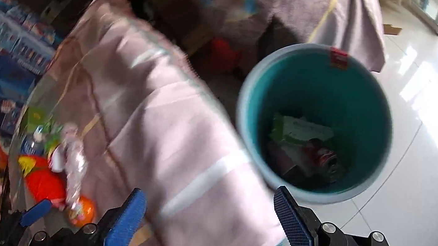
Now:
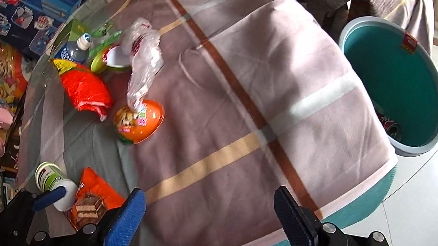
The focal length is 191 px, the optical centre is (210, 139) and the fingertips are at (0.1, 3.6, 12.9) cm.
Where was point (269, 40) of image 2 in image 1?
[143, 145]
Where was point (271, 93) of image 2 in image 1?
[148, 195]
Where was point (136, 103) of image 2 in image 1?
[73, 205]
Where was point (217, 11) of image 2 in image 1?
[117, 107]
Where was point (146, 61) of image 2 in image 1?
[74, 167]
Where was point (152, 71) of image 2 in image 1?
[80, 176]
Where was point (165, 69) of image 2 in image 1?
[90, 169]
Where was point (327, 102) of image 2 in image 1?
[189, 201]
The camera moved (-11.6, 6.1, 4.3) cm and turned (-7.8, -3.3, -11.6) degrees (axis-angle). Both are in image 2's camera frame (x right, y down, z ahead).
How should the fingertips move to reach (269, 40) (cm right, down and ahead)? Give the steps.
In image 1: (143, 145)
Lens distortion: too large to triangulate
Depth by eye ≈ 15.9 cm
Right of the camera ≈ 5.7 cm
Down from the camera ≈ -9.5 cm
Offset = (right, down, depth) - fingertips = (5.7, -9.5, 15.9) - (0.1, 3.6, 12.9) = (5.6, -13.1, 3.0) cm
Would closing now pinch that exact spot? no
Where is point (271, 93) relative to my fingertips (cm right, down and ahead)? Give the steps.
In image 1: (148, 195)
Lens distortion: too large to triangulate
Depth by eye ≈ 15.6 cm
Right of the camera ≈ 5.3 cm
Down from the camera ≈ -4.1 cm
Offset = (right, down, depth) - fingertips = (5.3, -4.1, 15.6) - (0.1, 3.6, 12.9) = (5.2, -7.7, 2.7) cm
Would closing now pinch that exact spot? no
